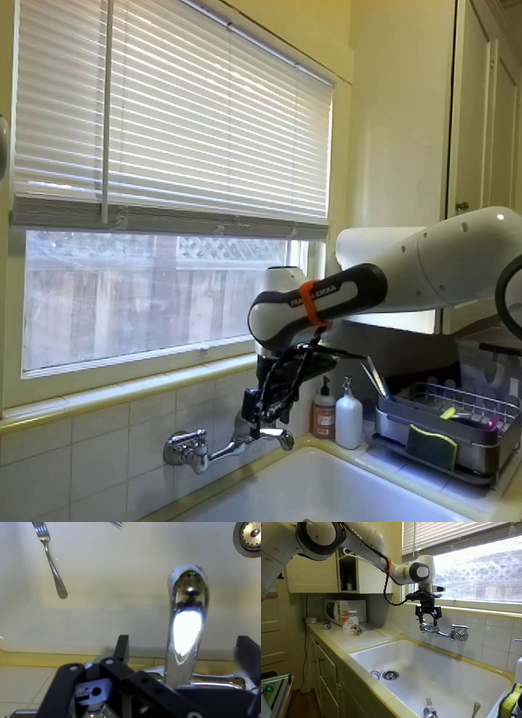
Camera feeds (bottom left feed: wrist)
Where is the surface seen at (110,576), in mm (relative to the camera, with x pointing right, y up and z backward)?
(-49, 111, -514)

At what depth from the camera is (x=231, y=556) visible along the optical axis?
1.552ft

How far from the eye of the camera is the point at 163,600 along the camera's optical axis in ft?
1.732

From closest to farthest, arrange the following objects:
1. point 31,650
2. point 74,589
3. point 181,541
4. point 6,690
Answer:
1. point 6,690
2. point 31,650
3. point 181,541
4. point 74,589

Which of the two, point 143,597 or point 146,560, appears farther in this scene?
point 143,597

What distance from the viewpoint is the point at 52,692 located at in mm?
92

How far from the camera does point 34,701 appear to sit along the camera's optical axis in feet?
1.110

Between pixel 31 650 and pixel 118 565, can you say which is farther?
pixel 118 565

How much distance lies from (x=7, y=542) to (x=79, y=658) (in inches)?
11.65

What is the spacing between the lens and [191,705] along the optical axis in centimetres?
7.2

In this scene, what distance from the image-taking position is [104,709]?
0.914 ft

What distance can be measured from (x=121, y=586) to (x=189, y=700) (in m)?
0.457

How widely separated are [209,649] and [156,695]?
14.29 inches

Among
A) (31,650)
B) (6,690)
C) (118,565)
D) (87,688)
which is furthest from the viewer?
(118,565)

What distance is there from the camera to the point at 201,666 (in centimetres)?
40.5

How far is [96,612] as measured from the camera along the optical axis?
548 millimetres

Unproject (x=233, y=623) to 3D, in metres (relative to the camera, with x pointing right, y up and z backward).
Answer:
(0.266, -0.009, -0.496)

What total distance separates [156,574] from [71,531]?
223mm

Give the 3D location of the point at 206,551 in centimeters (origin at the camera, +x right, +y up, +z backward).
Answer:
(18.5, 16.5, -47.2)

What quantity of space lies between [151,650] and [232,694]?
0.331 metres

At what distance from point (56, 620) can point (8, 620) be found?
104 millimetres

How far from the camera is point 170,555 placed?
1.580 feet

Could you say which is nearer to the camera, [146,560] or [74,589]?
[146,560]
